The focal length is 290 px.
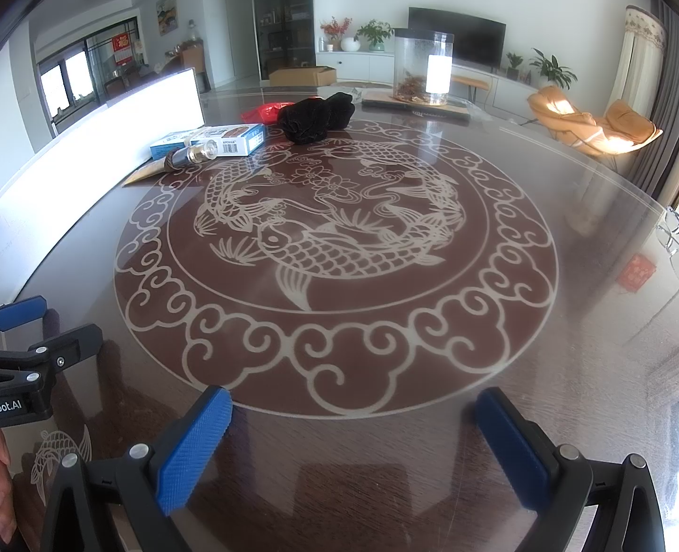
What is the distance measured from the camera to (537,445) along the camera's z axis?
58 millimetres

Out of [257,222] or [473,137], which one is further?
[473,137]

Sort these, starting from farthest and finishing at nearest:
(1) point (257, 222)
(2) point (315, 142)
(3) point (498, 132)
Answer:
(3) point (498, 132) > (2) point (315, 142) > (1) point (257, 222)

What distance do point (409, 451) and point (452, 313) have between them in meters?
0.07

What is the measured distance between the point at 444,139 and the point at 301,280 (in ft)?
0.82

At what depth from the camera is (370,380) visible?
0.12 metres

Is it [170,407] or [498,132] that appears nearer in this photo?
[170,407]

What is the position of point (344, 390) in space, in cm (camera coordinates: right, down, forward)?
(0.2, 4.7, 11.3)

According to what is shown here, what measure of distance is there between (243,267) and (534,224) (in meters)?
0.21

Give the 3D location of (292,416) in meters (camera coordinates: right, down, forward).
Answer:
(-0.019, 0.056, 0.107)

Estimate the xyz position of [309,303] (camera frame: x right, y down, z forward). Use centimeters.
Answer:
(-1.5, 1.4, 14.4)

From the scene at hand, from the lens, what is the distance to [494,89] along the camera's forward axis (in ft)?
6.17

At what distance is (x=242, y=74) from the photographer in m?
3.57

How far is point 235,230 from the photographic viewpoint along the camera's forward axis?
18.6 centimetres

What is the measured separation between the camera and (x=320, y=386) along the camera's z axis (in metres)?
0.12

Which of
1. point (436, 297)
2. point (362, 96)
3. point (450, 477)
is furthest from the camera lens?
point (362, 96)

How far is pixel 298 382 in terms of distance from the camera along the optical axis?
0.382 ft

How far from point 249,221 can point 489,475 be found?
0.657ft

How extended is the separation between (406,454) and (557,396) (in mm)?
81

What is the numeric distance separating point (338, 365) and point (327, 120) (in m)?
0.23

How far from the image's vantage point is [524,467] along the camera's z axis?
0.06 metres

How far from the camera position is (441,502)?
0.260ft

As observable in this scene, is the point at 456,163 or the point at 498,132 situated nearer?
the point at 456,163
